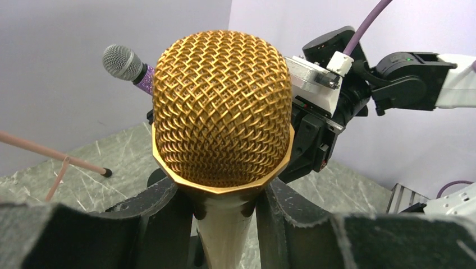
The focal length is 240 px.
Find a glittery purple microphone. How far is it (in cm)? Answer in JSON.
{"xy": [123, 64], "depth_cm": 35.6}
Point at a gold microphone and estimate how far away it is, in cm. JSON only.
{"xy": [223, 131], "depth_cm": 6.2}
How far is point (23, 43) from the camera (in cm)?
46.5
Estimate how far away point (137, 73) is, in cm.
37.6
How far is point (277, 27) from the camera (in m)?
0.763
